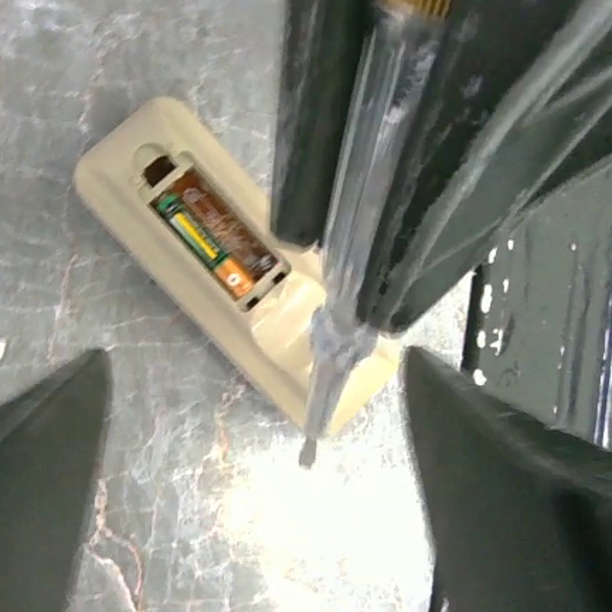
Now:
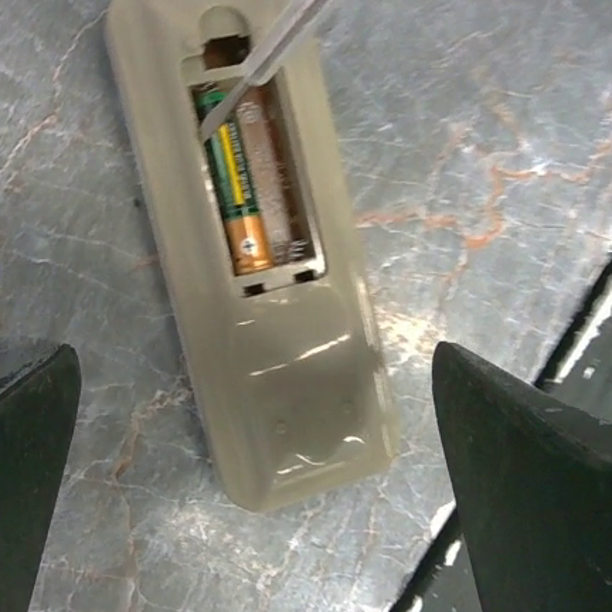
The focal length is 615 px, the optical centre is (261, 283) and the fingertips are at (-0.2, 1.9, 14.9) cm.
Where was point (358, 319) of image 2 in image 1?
[326, 283]
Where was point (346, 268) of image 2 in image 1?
[301, 256]
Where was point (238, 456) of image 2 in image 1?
[298, 406]
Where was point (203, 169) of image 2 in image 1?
[181, 247]
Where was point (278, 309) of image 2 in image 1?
[273, 307]
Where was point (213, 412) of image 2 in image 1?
[264, 389]
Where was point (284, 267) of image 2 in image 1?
[262, 278]
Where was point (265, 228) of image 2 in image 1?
[239, 262]
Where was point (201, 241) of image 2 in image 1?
[203, 289]
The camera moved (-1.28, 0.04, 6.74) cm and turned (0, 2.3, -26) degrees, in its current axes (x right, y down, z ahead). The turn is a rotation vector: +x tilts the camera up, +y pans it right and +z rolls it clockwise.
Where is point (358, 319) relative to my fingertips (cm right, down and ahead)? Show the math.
Match in image 1: (326, 283)
Lens distortion: small
With the camera's turn undone = (326, 283) rotated by (0, -2.3, 26) degrees = (295, 306)
Disparity in x = 295 - 358 = -63 px
Pixels from centre = 295 - 261 = 34 px
Depth = (focal length * move right - pixels from centre * move ahead) / disparity = (615 * (-1.28) - 34 * 6.74) / (-63) = (-787.2 - 229.16) / (-63) = -1016.36 / (-63) = 16.1 cm
Right of the camera = (x - centre x) * depth / focal length = (358 - 261) * 16.1 / 615 = 2.5 cm
Down from the camera = (y - centre y) * depth / focal length = (319 - 283) * 16.1 / 615 = 0.9 cm
Offset = (right, down, depth) - fingertips = (2.5, 0.9, 16.1) - (-0.2, 1.9, 14.9) = (2.7, -1.0, 1.2) cm
Would the fingertips close on that exact spot? maybe
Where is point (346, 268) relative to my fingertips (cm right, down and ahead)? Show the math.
Match in image 1: (301, 256)
Lens distortion: small
With the camera's turn undone = (301, 256) rotated by (0, -2.3, 26) degrees = (285, 271)
Disparity in x = 285 - 346 = -61 px
Pixels from centre = 285 - 261 = 24 px
Depth = (focal length * move right - pixels from centre * move ahead) / disparity = (615 * (-1.28) - 24 * 6.74) / (-61) = (-787.2 - 161.76) / (-61) = -948.96 / (-61) = 15.6 cm
Right of the camera = (x - centre x) * depth / focal length = (346 - 261) * 15.6 / 615 = 2.2 cm
Down from the camera = (y - centre y) * depth / focal length = (268 - 283) * 15.6 / 615 = -0.4 cm
Offset = (right, down, depth) - fingertips = (2.2, -0.4, 15.6) - (-0.2, 1.9, 14.9) = (2.4, -2.3, 0.7) cm
Would the fingertips close on that exact spot? no
